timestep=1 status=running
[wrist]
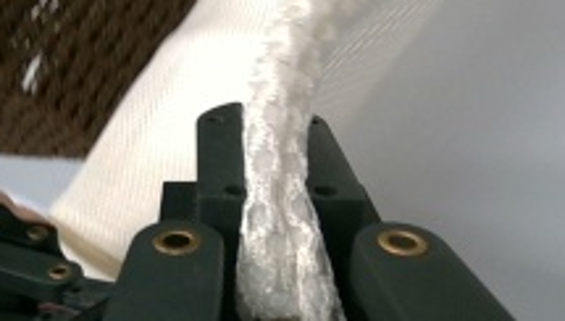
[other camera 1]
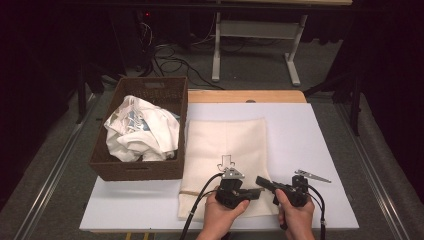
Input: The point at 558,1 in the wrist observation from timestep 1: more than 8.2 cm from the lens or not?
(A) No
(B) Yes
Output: (B)
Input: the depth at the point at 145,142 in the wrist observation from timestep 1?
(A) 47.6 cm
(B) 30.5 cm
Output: (B)
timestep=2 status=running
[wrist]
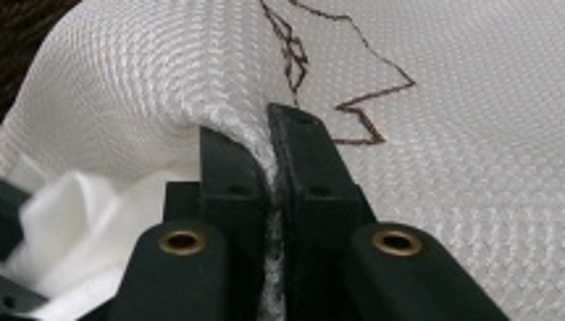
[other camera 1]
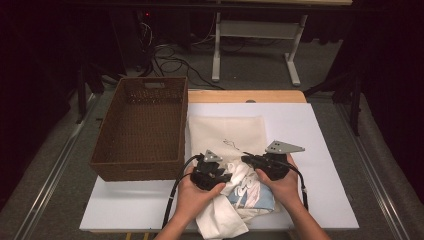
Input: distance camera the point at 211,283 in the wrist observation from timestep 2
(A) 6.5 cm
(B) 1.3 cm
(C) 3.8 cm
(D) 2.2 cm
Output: (A)
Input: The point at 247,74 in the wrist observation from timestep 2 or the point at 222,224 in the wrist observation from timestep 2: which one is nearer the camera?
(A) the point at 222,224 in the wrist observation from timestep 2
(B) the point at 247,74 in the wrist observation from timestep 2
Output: (A)
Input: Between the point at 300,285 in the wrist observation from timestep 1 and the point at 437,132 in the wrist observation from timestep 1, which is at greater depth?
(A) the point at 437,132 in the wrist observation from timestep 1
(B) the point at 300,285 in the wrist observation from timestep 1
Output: (A)
